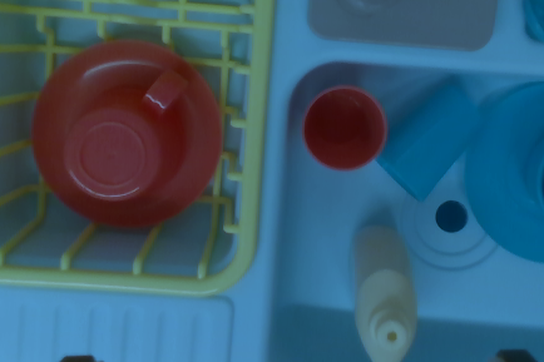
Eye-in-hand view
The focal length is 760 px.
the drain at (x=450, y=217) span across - 18 mm
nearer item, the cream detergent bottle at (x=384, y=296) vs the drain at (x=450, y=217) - the cream detergent bottle
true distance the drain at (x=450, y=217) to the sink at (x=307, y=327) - 101 mm
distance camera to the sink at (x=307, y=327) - 425 mm
